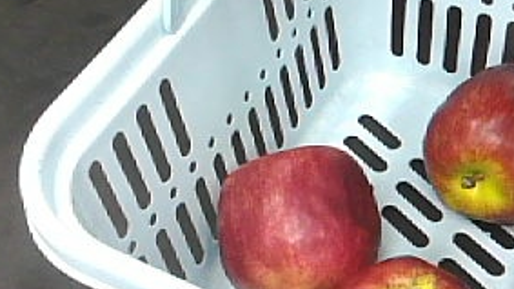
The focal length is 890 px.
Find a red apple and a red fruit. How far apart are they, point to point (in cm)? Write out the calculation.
Red apple: pixel (504, 133), depth ≈ 41.0 cm
Red fruit: pixel (296, 206), depth ≈ 39.3 cm
Offset across the image ≈ 10.1 cm
Depth offset = 41.0 − 39.3 = 1.7 cm
Straight-line distance = √(offset across the image² + depth offset²) = √(10.1² + 1.7²) = 10.2 cm
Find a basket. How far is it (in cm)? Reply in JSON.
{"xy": [318, 24], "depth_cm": 46.7}
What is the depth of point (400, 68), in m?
0.52
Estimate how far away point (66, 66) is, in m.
0.58
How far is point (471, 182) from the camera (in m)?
0.42
